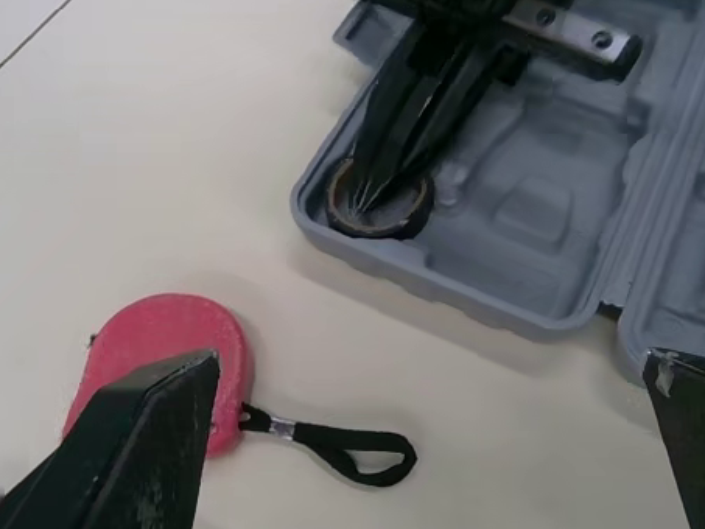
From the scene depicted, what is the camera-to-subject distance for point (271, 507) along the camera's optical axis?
0.20 m

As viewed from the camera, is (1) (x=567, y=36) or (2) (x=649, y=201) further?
(2) (x=649, y=201)

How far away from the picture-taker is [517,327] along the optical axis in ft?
0.69

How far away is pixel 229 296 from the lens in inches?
9.36

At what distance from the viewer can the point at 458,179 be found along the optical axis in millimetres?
241

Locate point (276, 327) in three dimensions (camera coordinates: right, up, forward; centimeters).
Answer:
(-2.8, -2.4, 22.9)

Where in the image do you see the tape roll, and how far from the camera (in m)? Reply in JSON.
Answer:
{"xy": [374, 212], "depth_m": 0.232}

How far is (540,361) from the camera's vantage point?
0.21m

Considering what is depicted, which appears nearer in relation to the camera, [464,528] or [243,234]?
[464,528]

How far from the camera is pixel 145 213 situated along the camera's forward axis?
0.26m

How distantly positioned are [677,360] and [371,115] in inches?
6.03

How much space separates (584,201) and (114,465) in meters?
0.21

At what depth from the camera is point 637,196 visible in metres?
0.23

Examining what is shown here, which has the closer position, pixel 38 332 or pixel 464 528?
pixel 464 528

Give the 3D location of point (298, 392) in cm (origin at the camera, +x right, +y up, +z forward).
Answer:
(-1.9, -4.6, 21.7)

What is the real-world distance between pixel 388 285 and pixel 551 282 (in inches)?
2.38

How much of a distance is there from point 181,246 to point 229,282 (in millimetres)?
28

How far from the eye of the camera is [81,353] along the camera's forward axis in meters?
0.23
